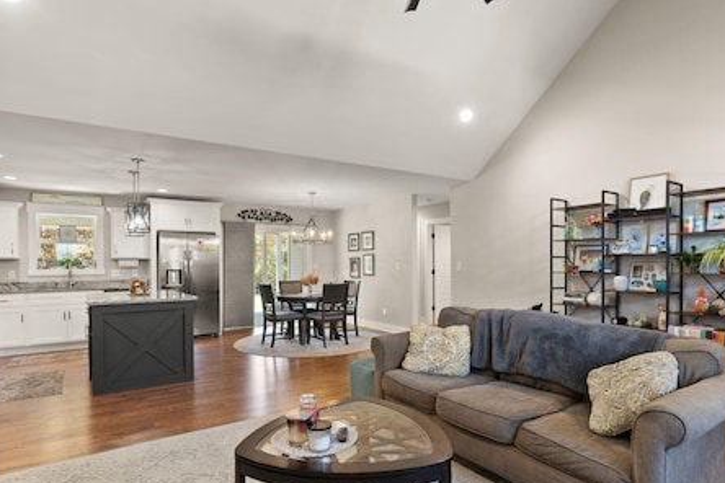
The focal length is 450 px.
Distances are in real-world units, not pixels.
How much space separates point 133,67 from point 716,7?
16.1 ft

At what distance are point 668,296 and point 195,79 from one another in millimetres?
4526

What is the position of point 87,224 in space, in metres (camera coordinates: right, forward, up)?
(-4.36, 7.38, 0.25)

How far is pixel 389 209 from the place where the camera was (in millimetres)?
8197

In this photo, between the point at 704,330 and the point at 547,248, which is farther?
the point at 547,248

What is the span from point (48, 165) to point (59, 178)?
88cm

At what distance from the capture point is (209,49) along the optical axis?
3.59 meters

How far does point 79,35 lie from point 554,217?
474cm

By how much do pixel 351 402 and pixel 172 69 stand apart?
285 centimetres

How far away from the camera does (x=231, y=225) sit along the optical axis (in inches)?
338

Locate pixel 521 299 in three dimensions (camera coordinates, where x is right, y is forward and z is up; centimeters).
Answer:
(201, 557, -74)

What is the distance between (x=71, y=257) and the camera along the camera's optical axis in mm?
7213

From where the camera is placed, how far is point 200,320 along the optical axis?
7.67 metres

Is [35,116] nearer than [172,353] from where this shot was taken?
Yes

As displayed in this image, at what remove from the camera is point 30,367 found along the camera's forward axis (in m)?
5.47

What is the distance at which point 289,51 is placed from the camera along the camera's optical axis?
12.5ft

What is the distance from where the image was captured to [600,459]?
72.8 inches

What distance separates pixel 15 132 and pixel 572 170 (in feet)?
17.9

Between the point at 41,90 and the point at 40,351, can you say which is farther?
the point at 40,351

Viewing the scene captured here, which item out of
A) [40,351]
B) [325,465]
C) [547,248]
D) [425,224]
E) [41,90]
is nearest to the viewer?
[325,465]

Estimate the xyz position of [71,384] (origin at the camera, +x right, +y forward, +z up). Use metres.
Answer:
(-3.01, 4.72, -1.50)

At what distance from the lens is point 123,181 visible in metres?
6.44

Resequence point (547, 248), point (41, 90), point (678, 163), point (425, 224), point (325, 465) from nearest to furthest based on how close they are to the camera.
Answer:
1. point (325, 465)
2. point (41, 90)
3. point (678, 163)
4. point (547, 248)
5. point (425, 224)
